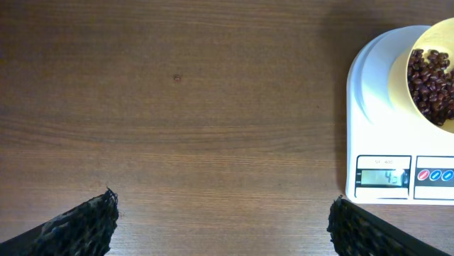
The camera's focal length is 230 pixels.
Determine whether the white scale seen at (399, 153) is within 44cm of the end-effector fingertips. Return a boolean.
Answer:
true
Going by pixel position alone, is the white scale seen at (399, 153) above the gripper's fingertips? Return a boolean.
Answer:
true
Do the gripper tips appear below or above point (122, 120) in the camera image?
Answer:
below
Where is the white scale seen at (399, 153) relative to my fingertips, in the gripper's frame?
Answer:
21.5cm right, 8.1cm down and 17.1cm forward
